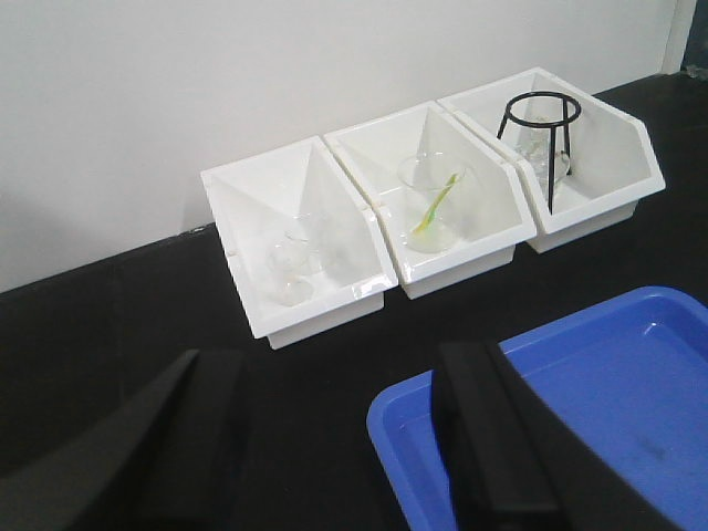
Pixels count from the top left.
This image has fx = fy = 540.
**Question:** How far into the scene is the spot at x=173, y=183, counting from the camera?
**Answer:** 0.716 m

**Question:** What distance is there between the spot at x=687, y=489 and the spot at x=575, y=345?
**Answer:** 0.140 m

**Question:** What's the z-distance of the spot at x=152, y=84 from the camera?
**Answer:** 0.635 m

